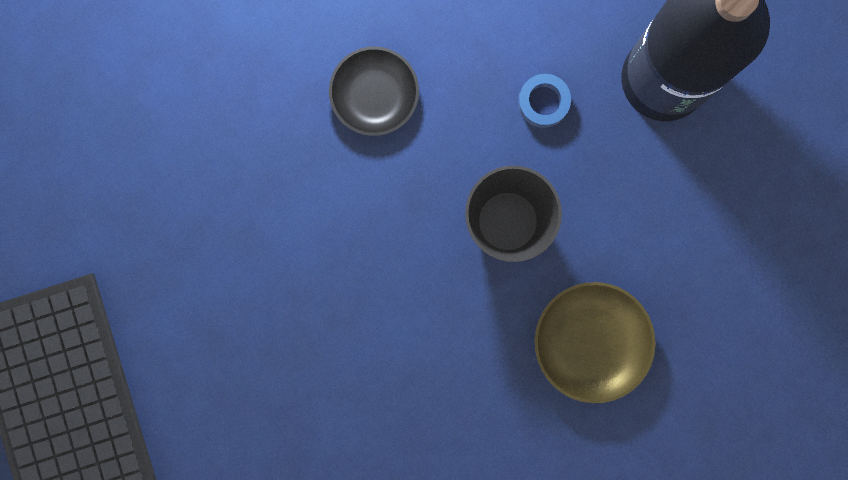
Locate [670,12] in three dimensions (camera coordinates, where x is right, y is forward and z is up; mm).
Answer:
(202, 1073, 187)

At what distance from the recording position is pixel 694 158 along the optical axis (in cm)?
130.5

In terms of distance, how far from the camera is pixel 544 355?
4.186 feet

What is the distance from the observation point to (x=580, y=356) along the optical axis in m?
1.287

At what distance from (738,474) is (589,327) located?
0.204 metres

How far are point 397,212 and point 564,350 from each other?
214mm

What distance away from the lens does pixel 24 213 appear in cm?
130.2

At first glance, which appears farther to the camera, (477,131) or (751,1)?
(477,131)

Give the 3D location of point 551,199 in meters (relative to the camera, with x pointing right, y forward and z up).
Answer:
(0.120, 1.231, 0.038)

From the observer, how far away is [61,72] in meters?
1.312

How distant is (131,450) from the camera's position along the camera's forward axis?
4.157 ft

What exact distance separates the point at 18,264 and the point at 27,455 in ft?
0.617

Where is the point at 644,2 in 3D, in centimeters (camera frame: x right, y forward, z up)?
(22.2, 131.7, 23.9)

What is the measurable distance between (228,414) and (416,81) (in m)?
0.377

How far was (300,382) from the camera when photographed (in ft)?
4.229

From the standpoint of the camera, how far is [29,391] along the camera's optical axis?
1.271m

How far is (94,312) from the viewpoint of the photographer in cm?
128.0

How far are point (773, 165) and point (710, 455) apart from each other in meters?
0.295

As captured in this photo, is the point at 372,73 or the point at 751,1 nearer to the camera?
the point at 751,1

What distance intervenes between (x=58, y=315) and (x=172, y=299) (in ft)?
0.362
